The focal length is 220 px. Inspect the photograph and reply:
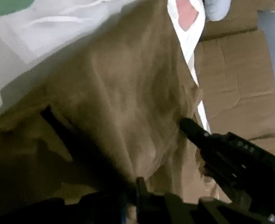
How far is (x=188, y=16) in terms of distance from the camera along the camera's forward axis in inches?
13.33

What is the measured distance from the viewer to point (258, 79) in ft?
1.752

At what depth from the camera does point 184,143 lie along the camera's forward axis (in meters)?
0.300

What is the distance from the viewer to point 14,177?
0.093 m

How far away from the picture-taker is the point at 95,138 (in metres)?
0.121

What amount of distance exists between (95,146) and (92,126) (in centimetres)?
1.1

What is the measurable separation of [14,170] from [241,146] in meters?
0.197

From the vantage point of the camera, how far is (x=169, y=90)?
0.890 feet

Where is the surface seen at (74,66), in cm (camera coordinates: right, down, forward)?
(-3.7, -2.7, 12.5)

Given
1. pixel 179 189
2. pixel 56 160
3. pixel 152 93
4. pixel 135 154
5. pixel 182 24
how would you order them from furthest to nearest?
1. pixel 182 24
2. pixel 179 189
3. pixel 152 93
4. pixel 135 154
5. pixel 56 160

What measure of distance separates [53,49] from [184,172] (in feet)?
0.800

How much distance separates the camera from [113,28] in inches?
7.35

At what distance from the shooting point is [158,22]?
9.56 inches

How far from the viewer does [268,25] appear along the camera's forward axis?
0.505 meters

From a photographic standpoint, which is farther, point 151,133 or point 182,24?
point 182,24

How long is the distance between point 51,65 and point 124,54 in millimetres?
69

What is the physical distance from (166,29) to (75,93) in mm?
192

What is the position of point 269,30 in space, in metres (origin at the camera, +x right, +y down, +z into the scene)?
(0.368, -0.233, 0.506)

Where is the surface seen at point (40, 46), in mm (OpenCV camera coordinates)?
(-58, -40, 120)

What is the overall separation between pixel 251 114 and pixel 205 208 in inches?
21.74

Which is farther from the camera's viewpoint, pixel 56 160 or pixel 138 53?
pixel 138 53

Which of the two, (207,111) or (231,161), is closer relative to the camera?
(231,161)

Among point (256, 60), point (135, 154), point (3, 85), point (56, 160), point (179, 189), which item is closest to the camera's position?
point (3, 85)
